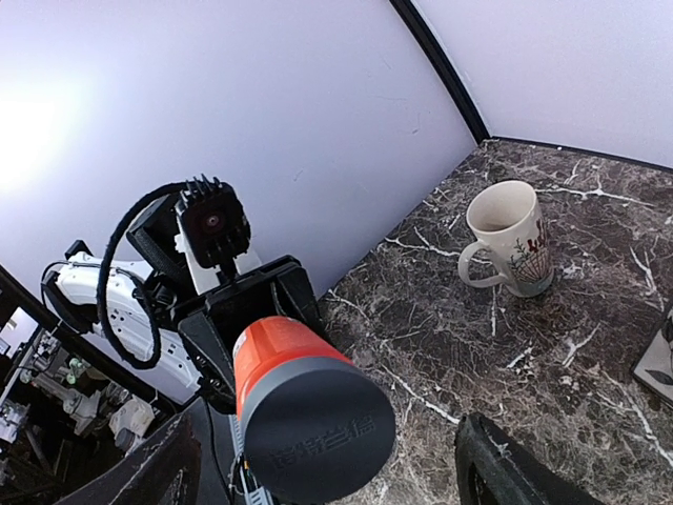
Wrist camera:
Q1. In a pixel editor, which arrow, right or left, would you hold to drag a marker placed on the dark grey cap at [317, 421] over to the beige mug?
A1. right

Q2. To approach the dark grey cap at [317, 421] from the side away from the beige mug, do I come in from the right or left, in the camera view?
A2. left

